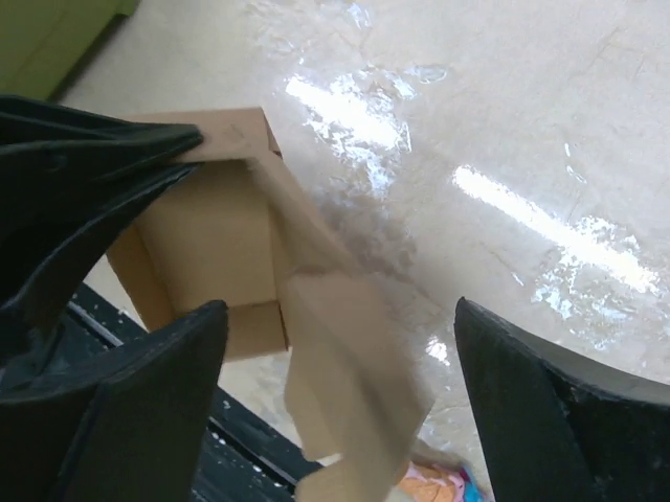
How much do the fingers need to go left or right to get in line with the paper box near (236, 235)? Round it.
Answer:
8 centimeters to the left
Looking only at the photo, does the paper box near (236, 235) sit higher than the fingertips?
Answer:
yes
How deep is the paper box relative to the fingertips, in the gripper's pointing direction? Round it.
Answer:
12 centimeters
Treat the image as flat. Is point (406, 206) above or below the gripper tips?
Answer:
above
